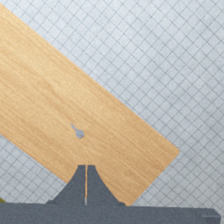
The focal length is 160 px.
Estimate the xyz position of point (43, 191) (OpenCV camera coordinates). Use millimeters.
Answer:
(-191, 216, 415)

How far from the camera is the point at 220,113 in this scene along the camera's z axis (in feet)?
1.510

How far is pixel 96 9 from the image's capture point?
0.370m

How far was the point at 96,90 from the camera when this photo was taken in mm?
396

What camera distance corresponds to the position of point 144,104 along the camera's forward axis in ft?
1.392

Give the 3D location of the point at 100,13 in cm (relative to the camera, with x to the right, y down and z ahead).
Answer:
(-3.2, -23.2, 37.3)

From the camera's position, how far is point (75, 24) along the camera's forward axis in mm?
367

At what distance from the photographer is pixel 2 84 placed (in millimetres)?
355

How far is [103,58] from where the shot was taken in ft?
1.279

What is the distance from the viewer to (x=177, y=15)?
0.404 metres

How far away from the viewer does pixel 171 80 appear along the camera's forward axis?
426 millimetres
